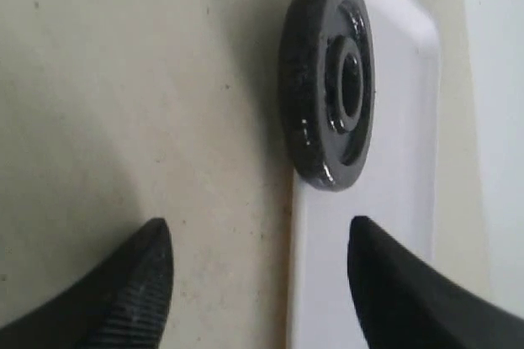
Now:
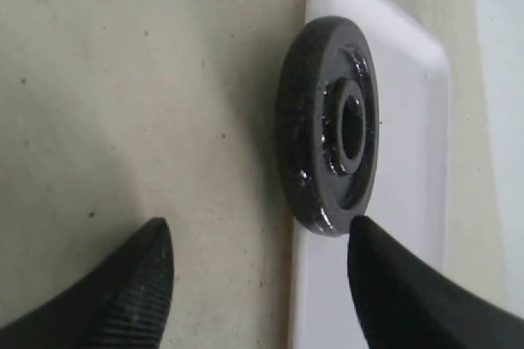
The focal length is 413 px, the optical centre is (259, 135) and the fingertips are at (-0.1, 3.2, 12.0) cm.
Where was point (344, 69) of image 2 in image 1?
[343, 27]
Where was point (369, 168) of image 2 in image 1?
[366, 127]
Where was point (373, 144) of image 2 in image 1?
[370, 104]
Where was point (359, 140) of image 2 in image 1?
[357, 99]
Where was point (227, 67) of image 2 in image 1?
[231, 17]
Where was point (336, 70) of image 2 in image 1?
[335, 26]
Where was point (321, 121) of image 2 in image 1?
[323, 73]
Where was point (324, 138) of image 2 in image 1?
[325, 92]
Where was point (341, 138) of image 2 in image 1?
[341, 94]
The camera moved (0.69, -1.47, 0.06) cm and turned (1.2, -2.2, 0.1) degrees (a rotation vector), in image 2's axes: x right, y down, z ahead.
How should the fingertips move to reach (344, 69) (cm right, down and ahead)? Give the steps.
In image 1: (343, 27)
Lens distortion: small
With the camera's turn undone = (343, 27) rotated by (-1.2, 2.2, -0.1) degrees = (359, 35)
Parallax in y = 35 - 69 = -34 px
Pixels from centre = 35 - 135 = -100 px
Depth = (focal length * move down - pixels from centre * move ahead) / parallax = (413 * (-1.47) - (-100) * 0.06) / (-34) = (-607.11 - (-6)) / (-34) = -601.11 / (-34) = 17.7 cm
Right of the camera = (x - centre x) * depth / focal length = (344 - 259) * 17.7 / 413 = 3.6 cm
Down from the camera = (y - centre y) * depth / focal length = (69 - 135) * 17.7 / 413 = -2.8 cm
Offset = (right, down, depth) - fingertips = (3.6, -2.8, 17.7) - (-0.1, 3.2, 12.0) = (3.7, -6.0, 5.7) cm
Would the fingertips close on that exact spot? no
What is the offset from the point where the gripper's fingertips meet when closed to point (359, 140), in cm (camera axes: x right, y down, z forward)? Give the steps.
In image 1: (357, 99)
Lens distortion: small
With the camera's turn undone = (357, 99) rotated by (-1.2, 2.2, -0.1) degrees = (374, 107)
Parallax in y = 107 - 140 = -33 px
Pixels from centre = 107 - 135 = -28 px
Depth = (focal length * move down - pixels from centre * move ahead) / parallax = (413 * (-1.47) - (-28) * 0.06) / (-33) = (-607.11 - (-1.68)) / (-33) = -605.43 / (-33) = 18.3 cm
Right of the camera = (x - centre x) * depth / focal length = (359 - 259) * 18.3 / 413 = 4.4 cm
Down from the camera = (y - centre y) * depth / focal length = (140 - 135) * 18.3 / 413 = 0.2 cm
Offset = (right, down, depth) - fingertips = (4.4, 0.2, 18.3) - (-0.1, 3.2, 12.0) = (4.5, -3.0, 6.3) cm
Would the fingertips close on that exact spot? no
